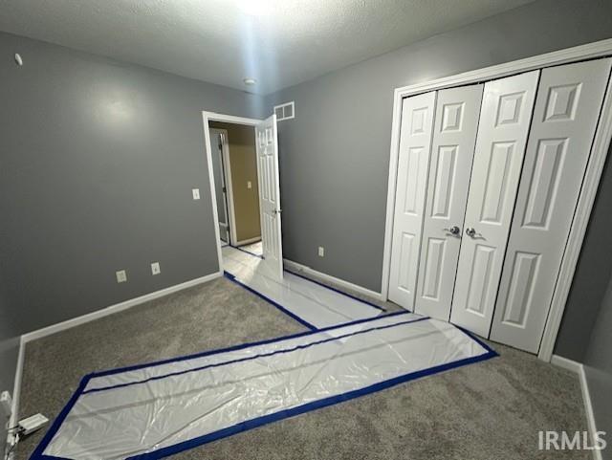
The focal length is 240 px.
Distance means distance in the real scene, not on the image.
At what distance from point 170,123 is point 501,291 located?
3.53 metres

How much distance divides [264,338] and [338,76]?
2690 millimetres

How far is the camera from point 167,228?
9.18ft

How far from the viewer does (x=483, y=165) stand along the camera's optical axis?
1842mm

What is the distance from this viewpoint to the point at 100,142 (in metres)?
2.27

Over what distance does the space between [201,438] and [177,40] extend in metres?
2.75

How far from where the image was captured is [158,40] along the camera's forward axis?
1936 millimetres

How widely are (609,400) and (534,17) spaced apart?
2.22 metres

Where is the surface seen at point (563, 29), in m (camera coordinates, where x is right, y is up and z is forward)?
(1.55, 1.20, 1.45)

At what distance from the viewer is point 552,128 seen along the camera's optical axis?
5.12 feet

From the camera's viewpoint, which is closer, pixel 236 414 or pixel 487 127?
pixel 236 414

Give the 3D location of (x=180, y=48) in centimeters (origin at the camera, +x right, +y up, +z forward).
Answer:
(-107, 155, 206)

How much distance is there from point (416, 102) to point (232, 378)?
2604 mm

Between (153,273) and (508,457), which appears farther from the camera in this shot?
(153,273)

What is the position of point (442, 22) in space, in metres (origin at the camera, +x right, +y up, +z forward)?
(0.98, 1.49, 1.74)

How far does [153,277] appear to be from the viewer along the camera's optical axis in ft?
9.01

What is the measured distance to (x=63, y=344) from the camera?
2.04 meters

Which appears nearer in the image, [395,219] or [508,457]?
[508,457]

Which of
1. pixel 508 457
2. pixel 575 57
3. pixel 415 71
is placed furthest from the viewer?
pixel 415 71

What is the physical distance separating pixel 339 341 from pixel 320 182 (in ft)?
5.86

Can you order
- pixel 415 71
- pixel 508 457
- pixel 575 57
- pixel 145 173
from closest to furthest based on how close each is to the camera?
1. pixel 508 457
2. pixel 575 57
3. pixel 415 71
4. pixel 145 173

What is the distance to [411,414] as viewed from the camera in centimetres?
142

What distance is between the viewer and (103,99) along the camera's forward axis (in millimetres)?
2236
